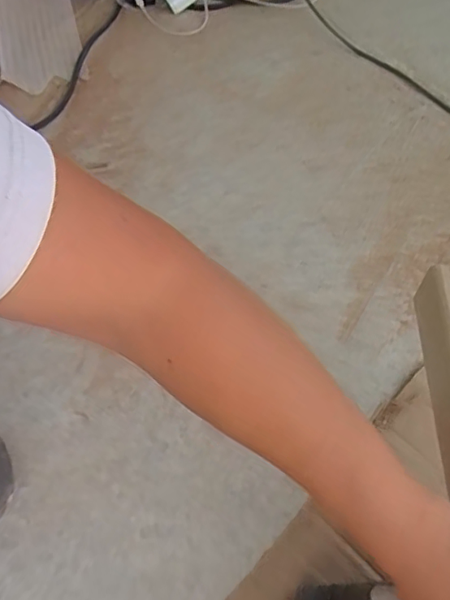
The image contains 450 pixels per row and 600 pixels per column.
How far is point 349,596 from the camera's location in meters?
0.468

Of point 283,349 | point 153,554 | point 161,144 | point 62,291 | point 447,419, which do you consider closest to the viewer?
point 62,291

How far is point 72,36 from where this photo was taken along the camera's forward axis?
934 mm

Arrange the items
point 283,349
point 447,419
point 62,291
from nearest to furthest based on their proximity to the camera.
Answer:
point 62,291
point 283,349
point 447,419

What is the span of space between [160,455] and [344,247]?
1.150 ft

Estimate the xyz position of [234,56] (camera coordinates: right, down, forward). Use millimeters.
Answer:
(18, -419, 904)

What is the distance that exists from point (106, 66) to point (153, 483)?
676 millimetres

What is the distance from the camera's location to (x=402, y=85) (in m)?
0.845

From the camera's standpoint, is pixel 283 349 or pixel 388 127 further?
pixel 388 127

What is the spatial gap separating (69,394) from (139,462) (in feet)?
0.379

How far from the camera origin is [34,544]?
53.6cm

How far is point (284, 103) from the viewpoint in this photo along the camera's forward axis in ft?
2.771

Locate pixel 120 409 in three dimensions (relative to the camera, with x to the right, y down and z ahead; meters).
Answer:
(-0.114, 0.121, 0.602)

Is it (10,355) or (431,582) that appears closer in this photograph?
(431,582)

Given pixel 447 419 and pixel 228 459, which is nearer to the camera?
pixel 447 419

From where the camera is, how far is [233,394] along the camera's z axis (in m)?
0.309

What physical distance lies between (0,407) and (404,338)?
0.469 metres

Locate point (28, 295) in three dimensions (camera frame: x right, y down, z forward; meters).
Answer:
(-0.092, -0.003, 0.262)

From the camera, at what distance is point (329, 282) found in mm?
669

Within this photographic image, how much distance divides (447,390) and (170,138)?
21.72 inches

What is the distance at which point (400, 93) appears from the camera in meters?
0.840

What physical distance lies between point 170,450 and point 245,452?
0.081 meters

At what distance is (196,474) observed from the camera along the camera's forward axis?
0.564m
